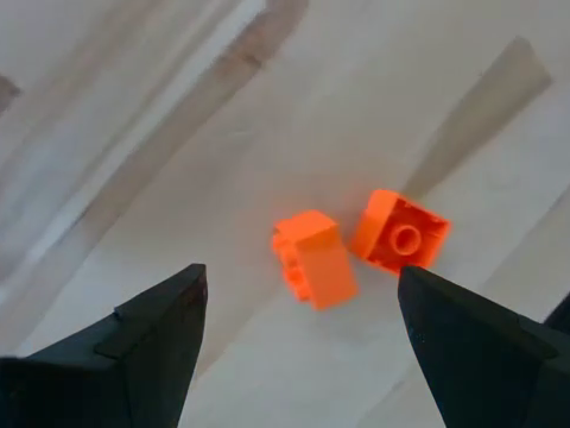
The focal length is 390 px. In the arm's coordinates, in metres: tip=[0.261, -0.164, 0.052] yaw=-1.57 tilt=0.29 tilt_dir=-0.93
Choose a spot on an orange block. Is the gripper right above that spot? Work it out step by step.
Orange block: at (309, 247)
Where the gripper would land: (263, 233)
Gap right in the picture ≈ 0.011 m
Gap up in the picture ≈ 0.000 m
Picture right, in the arm's axes = (cos(yaw), sin(yaw)) = (cos(-1.57), sin(-1.57)) = (0.001, -1.000)
Picture up, in the arm's axes = (-sin(yaw), cos(yaw)) = (1.000, 0.001)
Move = gap right × picture right + gap up × picture up = 0.011 × (0.001, -1.000) + 0.000 × (1.000, 0.001) = (0.000, -0.011) m
Target = tip + move = (0.261, -0.164) + (0.000, -0.011) = (0.261, -0.175) m
Length of the move = √(0.000² + (-0.011)²) = 0.011 m
Lined up (within 0.02 m)? 0.011 < 0.02, so yes
